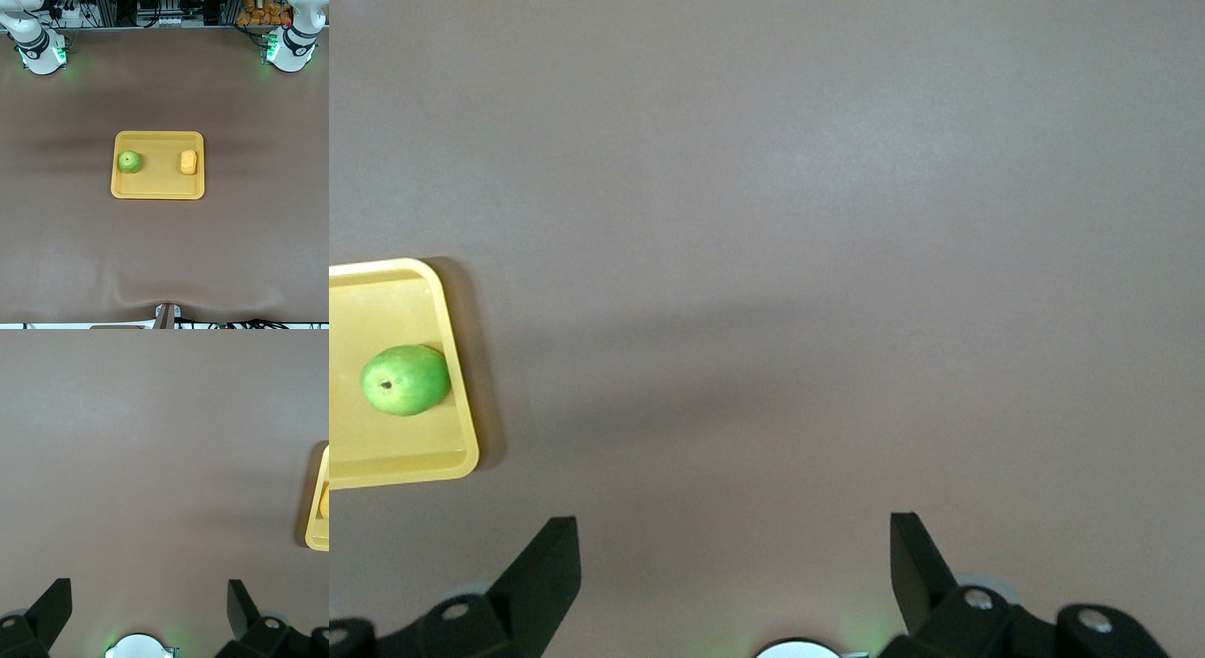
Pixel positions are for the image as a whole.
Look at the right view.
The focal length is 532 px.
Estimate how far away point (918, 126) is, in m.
0.56
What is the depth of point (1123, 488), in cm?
63.1
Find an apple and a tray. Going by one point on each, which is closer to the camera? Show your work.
Apple: at (406, 382), depth: about 56.2 cm
Tray: at (399, 466), depth: about 64.3 cm
Depths: 56.2 < 64.3
Closer to the camera: apple
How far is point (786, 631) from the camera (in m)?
0.69
